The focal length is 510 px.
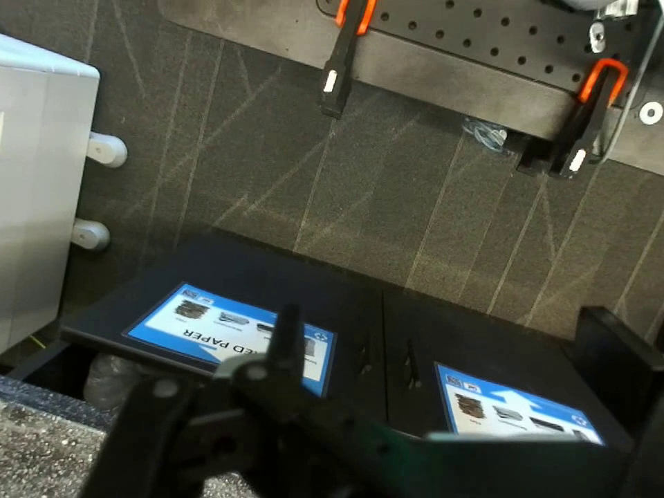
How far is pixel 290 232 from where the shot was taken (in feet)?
4.298

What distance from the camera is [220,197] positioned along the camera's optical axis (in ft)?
4.273

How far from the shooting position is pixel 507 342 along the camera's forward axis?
1117mm

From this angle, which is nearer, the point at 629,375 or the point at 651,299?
the point at 629,375

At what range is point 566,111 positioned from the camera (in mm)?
540

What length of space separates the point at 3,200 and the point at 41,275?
247 mm

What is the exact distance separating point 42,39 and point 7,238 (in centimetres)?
50.0

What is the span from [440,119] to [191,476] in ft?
3.882

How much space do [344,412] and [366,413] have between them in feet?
2.071

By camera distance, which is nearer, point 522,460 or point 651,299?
point 522,460

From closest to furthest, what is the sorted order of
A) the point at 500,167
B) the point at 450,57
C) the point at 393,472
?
the point at 393,472
the point at 450,57
the point at 500,167

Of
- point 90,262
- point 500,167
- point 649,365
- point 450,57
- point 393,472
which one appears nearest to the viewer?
point 393,472

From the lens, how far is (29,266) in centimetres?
118.7

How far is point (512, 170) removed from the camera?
1.221 m

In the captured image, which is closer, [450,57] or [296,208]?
[450,57]

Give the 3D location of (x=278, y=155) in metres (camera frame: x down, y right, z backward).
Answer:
(-0.230, -0.132, -1.261)

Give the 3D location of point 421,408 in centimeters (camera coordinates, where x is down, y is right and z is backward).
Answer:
(23.6, 13.2, -74.4)

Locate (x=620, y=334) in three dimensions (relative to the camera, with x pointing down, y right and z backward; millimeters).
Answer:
(23, 77, -134)

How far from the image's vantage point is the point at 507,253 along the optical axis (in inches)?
50.38

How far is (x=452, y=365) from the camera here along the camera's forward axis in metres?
0.916

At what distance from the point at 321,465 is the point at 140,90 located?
1.321m

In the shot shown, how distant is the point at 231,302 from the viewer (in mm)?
896

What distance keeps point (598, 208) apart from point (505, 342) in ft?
1.398
